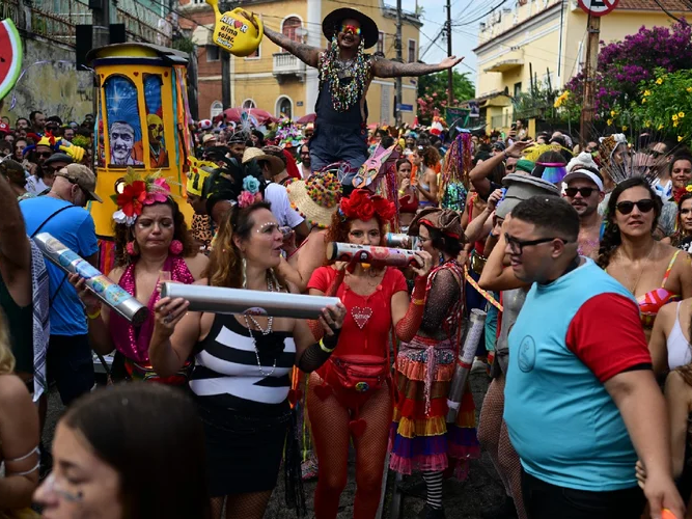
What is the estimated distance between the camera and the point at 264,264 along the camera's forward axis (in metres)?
3.69

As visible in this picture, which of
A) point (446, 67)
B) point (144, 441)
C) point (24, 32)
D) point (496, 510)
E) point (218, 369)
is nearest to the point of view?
point (144, 441)

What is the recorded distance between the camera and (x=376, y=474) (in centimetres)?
408

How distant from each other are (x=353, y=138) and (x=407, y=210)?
4.98 ft

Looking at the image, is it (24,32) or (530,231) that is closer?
(530,231)

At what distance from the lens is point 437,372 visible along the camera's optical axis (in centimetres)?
465

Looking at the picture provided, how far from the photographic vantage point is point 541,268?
9.70 ft

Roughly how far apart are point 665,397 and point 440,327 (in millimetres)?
1866

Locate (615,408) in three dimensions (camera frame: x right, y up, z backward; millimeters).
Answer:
(1000, -552, -2747)

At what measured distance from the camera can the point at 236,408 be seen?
11.3 ft

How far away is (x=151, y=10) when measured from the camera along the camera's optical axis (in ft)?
113

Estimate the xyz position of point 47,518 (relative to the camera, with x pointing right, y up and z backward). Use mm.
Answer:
(-668, -579, -1648)

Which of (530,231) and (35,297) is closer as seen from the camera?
(530,231)

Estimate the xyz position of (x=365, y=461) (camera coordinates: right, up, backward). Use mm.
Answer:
(108, -1111, -4071)

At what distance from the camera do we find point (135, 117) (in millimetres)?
7280

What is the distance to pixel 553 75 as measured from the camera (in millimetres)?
39195

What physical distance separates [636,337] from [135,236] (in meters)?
2.67

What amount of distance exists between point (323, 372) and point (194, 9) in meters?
50.6

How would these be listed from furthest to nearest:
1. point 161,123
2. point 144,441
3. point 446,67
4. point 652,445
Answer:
point 161,123
point 446,67
point 652,445
point 144,441

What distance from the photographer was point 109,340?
386 cm

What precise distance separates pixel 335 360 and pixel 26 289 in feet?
5.42

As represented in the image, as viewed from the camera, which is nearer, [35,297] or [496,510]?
[35,297]

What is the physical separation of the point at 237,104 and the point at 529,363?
5161 centimetres
